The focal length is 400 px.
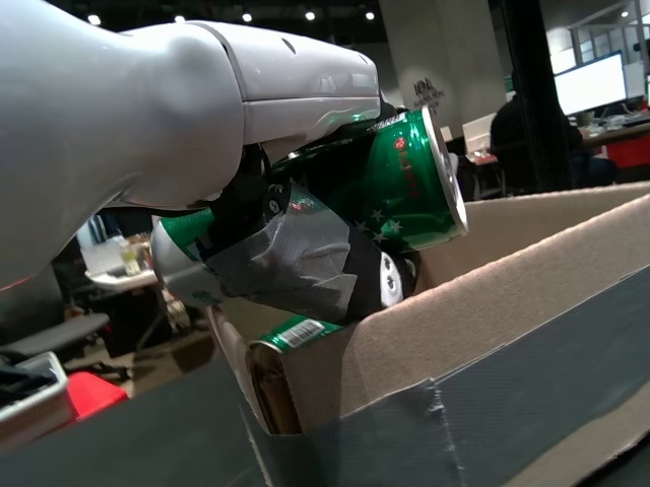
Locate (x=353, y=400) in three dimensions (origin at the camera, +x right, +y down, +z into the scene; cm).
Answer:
(0.5, 4.3, 11.1)

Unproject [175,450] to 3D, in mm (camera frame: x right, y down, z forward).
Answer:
(-108, 141, 271)

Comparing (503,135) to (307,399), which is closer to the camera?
(307,399)

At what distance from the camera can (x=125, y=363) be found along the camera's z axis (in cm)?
267.6

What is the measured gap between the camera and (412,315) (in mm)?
116

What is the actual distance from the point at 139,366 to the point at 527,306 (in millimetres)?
2858

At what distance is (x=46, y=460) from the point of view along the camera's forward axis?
1.004 feet

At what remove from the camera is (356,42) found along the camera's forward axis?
510.8 centimetres

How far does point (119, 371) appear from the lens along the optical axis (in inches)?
97.40

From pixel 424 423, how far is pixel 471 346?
27 millimetres

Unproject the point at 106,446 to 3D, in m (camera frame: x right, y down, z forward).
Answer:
(-0.172, 0.153, 0.301)

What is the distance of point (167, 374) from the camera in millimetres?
2314

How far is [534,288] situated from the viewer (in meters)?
0.14

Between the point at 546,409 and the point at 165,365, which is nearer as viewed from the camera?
the point at 546,409

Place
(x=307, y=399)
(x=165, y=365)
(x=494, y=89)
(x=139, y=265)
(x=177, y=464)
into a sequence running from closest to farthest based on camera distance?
(x=307, y=399)
(x=177, y=464)
(x=139, y=265)
(x=165, y=365)
(x=494, y=89)

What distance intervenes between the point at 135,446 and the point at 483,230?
302 mm

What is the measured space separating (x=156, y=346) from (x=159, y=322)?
179 mm

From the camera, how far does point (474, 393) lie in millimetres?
125

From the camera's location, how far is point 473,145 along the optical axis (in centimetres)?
393.9

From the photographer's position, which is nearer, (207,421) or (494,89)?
(207,421)

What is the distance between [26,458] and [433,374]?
1.183 feet

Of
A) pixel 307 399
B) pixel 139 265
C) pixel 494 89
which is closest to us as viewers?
pixel 307 399

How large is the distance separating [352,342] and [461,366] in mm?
38
